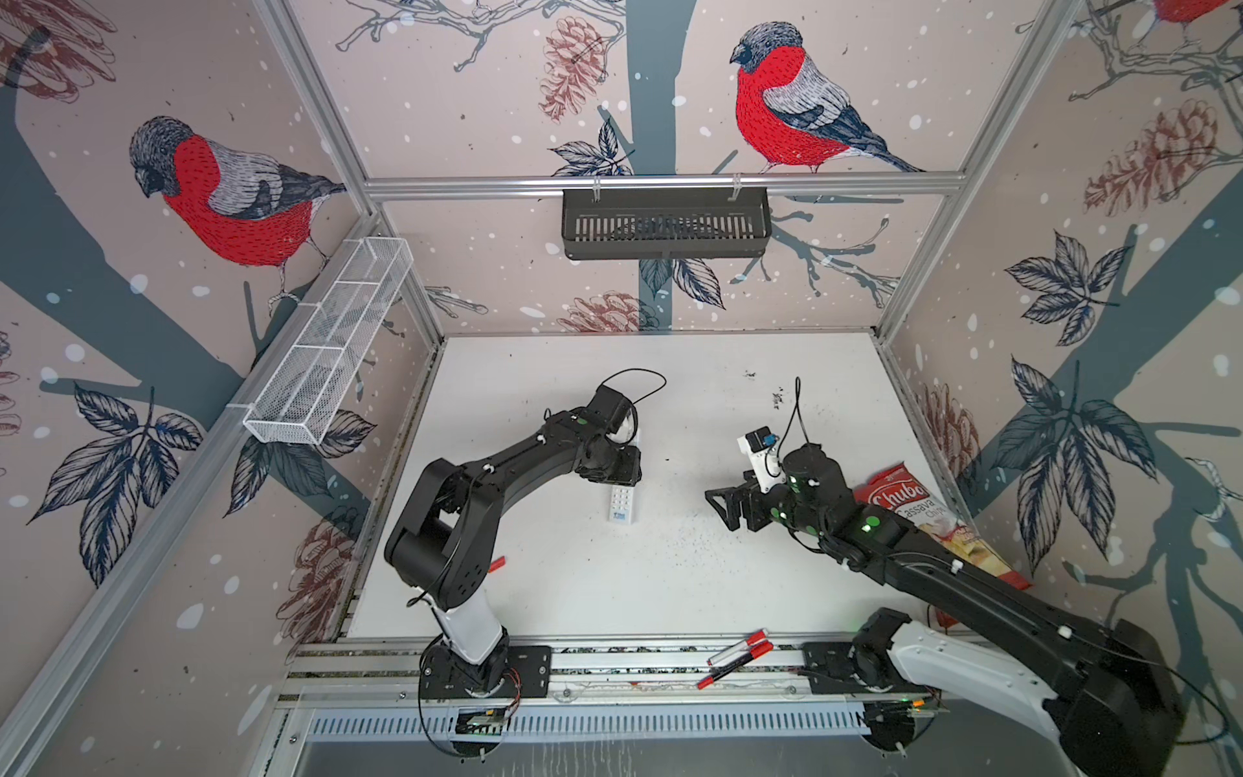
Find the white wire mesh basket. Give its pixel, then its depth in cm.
(302, 394), 73.2 cm
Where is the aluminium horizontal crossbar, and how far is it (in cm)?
(728, 185), 94.4 cm
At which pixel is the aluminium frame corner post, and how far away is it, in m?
(289, 39), 0.759 m
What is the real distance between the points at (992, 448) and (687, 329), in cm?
71.2
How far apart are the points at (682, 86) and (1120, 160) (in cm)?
65.5
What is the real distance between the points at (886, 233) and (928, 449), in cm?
49.6
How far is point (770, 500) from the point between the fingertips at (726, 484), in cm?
11.7
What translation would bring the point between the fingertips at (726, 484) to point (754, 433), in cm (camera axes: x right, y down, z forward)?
2.4, -10.0, -9.9
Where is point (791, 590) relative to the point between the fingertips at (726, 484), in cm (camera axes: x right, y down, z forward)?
12.1, 19.3, 2.7
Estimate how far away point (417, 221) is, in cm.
105.1
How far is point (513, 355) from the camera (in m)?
1.229
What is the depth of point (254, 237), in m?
0.720
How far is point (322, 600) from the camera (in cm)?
84.6
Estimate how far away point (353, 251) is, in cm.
90.1
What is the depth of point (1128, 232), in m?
0.626
